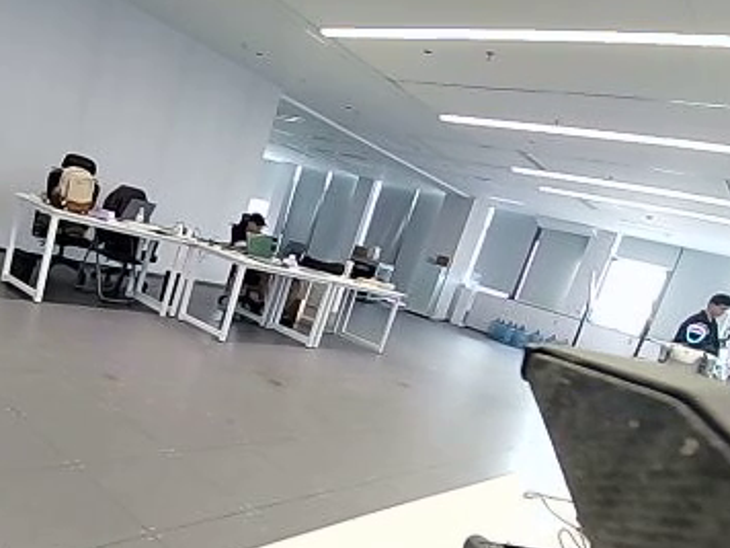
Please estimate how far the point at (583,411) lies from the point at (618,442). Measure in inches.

0.3in.

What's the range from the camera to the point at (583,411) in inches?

3.3in.

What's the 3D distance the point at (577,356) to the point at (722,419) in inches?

0.8in.

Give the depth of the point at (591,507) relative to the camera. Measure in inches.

3.2in.

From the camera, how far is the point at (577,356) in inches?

3.4in.

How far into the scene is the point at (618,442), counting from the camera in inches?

3.0in.

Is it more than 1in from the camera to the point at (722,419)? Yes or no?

Yes.

